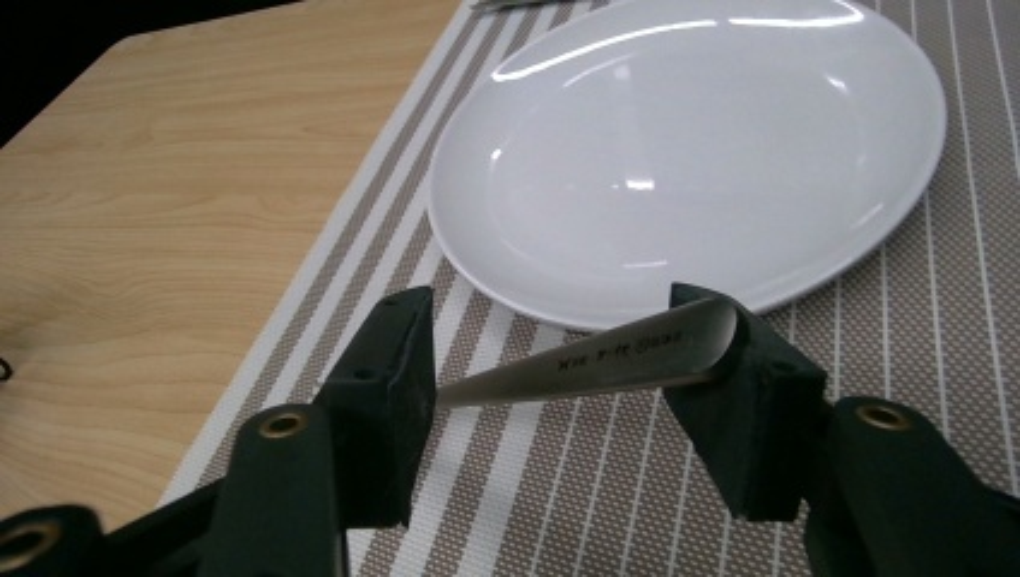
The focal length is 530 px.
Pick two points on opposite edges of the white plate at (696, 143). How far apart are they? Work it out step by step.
Real size ≈ 19.3 cm
Edges: (434, 164), (934, 164)
Size in the image = 934 - 434 = 500 px
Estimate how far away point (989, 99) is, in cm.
19.6
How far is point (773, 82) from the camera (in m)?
0.231
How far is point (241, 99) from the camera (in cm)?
40.9
